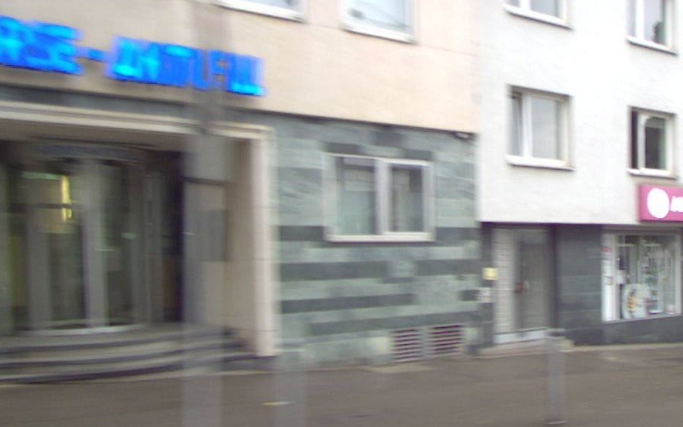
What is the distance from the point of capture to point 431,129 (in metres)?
12.3

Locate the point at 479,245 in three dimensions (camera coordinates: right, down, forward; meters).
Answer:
(2.40, 0.52, 12.59)

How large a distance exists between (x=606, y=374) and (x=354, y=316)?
3914 mm

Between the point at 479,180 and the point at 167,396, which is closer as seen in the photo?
the point at 167,396

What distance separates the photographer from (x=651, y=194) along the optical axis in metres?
14.7

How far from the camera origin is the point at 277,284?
426 inches

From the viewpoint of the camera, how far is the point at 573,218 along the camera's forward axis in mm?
13796

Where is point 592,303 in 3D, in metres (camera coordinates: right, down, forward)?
(5.18, 1.77, 14.58)

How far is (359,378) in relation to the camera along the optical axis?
9.82 m

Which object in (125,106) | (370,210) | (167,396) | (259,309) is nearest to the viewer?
(167,396)

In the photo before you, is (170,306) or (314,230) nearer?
(314,230)

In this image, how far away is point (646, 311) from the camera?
16.0 meters

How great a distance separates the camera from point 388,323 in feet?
38.3

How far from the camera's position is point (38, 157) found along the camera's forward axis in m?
11.0

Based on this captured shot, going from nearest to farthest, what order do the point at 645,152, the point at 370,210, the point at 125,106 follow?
the point at 125,106, the point at 370,210, the point at 645,152

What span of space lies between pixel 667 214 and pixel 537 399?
8.81 meters

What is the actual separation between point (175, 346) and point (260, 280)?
1.46 m

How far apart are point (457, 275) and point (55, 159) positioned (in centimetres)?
631

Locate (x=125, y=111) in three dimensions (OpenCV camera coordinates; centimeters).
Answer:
(-264, -119, 979)

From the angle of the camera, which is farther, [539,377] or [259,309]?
[259,309]

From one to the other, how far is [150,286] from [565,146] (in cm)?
798

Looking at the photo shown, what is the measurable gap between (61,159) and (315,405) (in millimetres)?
5467

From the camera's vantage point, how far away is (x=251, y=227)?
10.9m
